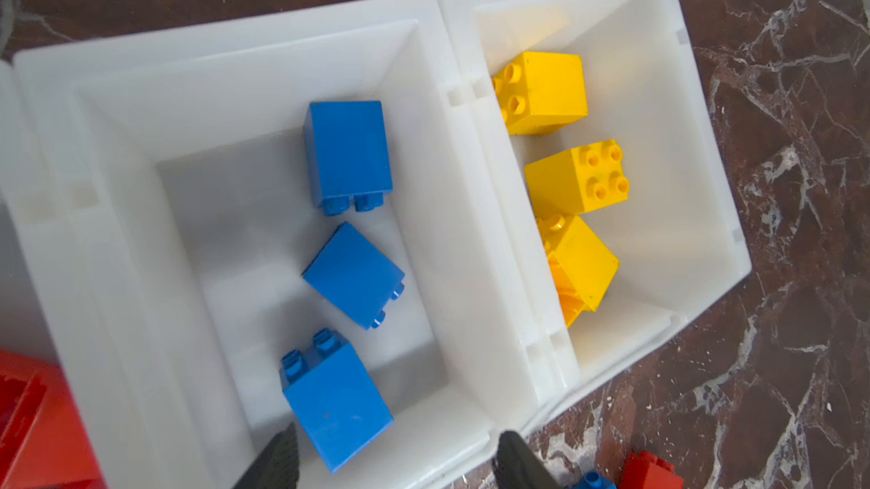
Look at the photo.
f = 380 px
Prompt: Which horizontal direction in the image must a gripper holding the yellow brick at column 540, row 83 go to deliver it to the blue brick at column 351, row 274, right or left?
Response: Left

Prompt: Sweeping across the picture rightward, which of the yellow brick at column 540, row 83 or the blue lego at column 329, row 387 gets touched first?
Response: The blue lego

